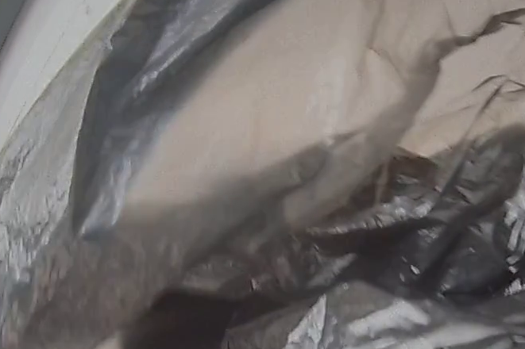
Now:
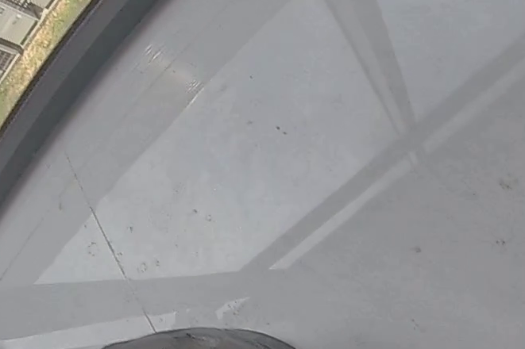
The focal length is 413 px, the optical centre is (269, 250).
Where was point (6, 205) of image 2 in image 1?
[19, 32]
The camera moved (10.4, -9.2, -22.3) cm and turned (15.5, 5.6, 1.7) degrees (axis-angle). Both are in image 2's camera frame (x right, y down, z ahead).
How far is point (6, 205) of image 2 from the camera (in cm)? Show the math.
Match in image 1: (19, 32)
Lens distortion: too large to triangulate
Depth by eye ≈ 85.2 cm
